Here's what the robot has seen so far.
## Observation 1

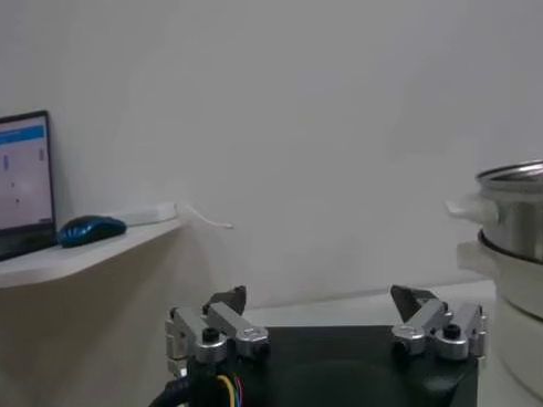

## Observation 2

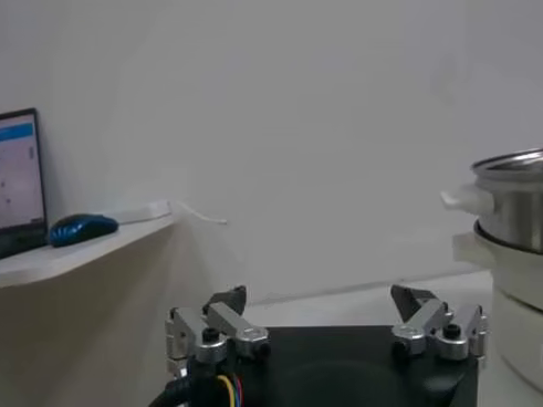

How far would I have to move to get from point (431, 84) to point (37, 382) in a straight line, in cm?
101.2cm

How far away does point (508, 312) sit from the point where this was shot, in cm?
35.5cm

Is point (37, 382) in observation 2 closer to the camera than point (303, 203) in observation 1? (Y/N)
N

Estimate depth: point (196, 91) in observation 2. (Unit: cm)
69.4cm

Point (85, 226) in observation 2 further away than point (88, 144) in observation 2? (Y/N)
N

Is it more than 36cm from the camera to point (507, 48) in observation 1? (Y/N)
Y

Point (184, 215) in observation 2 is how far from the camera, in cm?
72.8cm

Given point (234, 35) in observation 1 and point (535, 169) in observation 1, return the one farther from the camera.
point (234, 35) in observation 1

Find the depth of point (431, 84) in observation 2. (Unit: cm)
63.7cm

